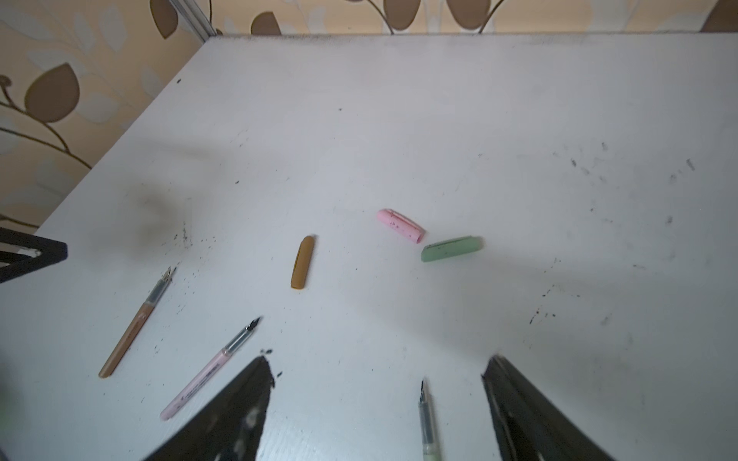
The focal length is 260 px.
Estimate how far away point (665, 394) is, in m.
0.19
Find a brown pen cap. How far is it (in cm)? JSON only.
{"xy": [308, 242], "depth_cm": 30.5}
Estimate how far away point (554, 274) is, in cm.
23.9
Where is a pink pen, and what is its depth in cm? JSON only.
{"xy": [221, 357], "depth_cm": 26.7}
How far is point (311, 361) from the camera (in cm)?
25.4
